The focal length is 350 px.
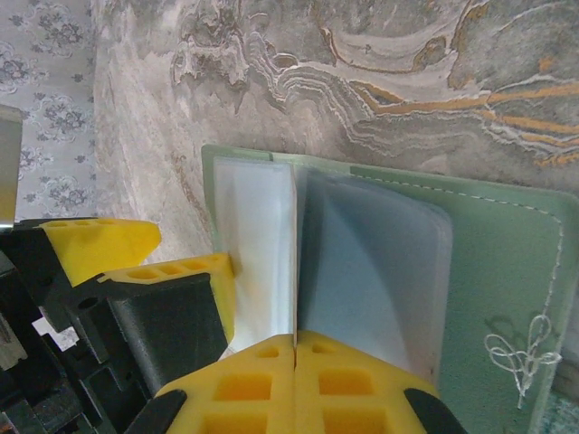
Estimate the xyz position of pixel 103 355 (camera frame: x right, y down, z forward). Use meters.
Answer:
(-0.063, 0.047, 0.118)

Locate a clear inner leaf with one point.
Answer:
[262, 253]

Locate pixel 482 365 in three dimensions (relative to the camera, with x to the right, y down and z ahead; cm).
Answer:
(4.8, 3.7, 8.7)

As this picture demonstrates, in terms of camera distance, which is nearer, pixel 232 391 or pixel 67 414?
pixel 232 391

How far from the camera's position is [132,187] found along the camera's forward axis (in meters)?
0.342

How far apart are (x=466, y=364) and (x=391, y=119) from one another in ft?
0.228

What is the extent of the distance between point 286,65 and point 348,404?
12.3 centimetres

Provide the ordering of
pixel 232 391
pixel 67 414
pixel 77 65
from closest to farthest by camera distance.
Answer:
pixel 232 391 → pixel 67 414 → pixel 77 65

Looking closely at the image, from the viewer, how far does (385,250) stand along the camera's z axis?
0.352ft

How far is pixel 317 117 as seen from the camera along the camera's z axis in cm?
12.8

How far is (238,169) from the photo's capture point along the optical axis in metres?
0.163

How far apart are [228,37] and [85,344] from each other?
14.9 cm

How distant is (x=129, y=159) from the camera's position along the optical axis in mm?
344

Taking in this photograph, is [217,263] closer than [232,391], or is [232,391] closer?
[232,391]

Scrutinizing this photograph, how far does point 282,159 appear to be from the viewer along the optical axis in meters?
0.146

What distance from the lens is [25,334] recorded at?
0.429ft

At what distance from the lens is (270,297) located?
15.6 cm

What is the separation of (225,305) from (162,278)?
29 mm
